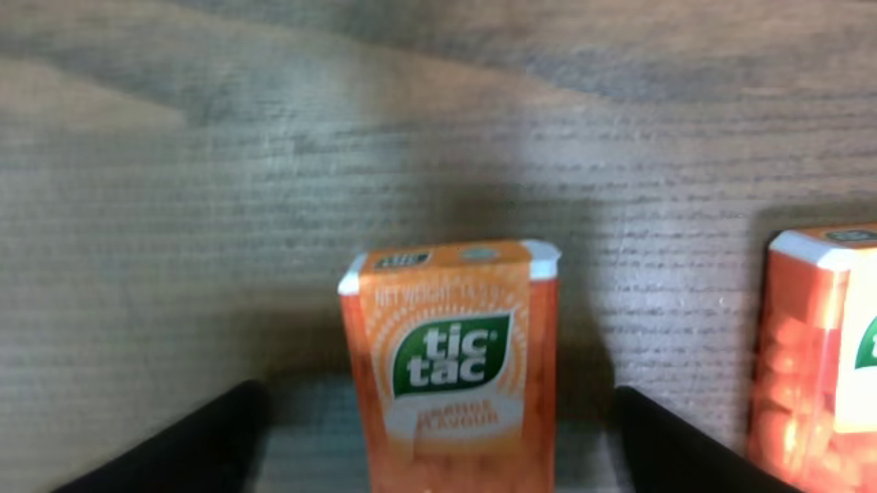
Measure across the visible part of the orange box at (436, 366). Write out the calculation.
Physical span: about 3.5 cm
Endpoints: (352, 366), (554, 366)
Apparent span = 554 - 352 = 202 px
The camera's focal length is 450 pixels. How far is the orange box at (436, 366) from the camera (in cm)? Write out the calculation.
Depth = focal length * physical span / apparent span = 450 * 3.5 / 202 = 7.8 cm
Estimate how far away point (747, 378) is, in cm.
9.7
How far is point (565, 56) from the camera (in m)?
0.080
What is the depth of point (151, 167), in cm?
8.4
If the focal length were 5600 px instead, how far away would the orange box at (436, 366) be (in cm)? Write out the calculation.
Depth = focal length * physical span / apparent span = 5600 * 3.5 / 202 = 97.0 cm
